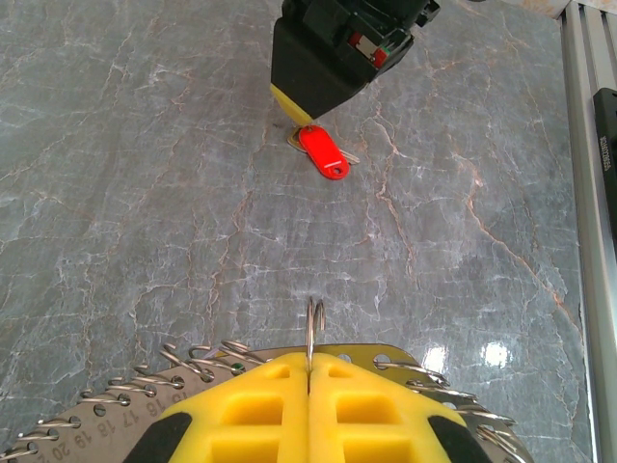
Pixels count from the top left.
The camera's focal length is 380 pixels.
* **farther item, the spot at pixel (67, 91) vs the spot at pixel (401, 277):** The spot at pixel (67, 91)
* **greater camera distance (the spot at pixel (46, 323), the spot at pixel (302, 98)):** The spot at pixel (302, 98)
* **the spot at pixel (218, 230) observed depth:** 8.8 inches
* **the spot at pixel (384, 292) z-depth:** 8.6 inches
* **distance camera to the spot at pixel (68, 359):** 6.8 inches
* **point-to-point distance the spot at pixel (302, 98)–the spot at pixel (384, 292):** 5.0 inches
